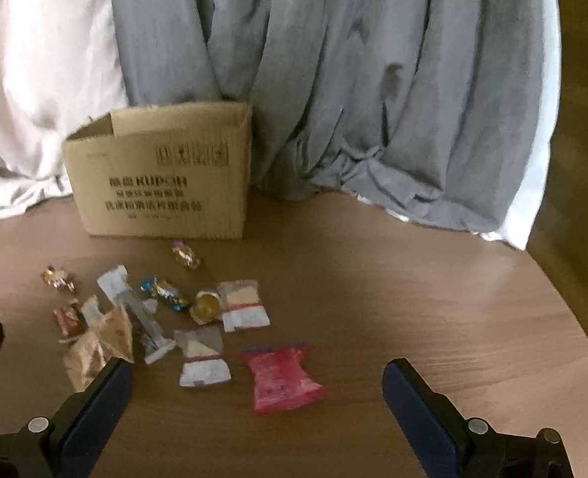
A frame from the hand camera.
More than 1000 millimeters between the camera and the surface at (137,98)?
Answer: Nope
Looking at this photo, would you say the surface at (84,262) is nearer to the camera than the surface at (138,452)?
Answer: Nope
Guess how far the surface at (270,58) is from the lens. Tell me briefly.
Answer: 355 millimeters, roughly.
How far is the surface at (137,203) from me, looking through this camera? Tell me briefly.
Answer: About 345 millimeters.
In this picture, how far from the camera is the surface at (175,435)? Tell me briefly.
Answer: Estimated at 182 millimeters.
Length of the straight line joining the surface at (249,224) and the surface at (270,58)? Tell me briefly.
Answer: Straight line: 232 millimeters.
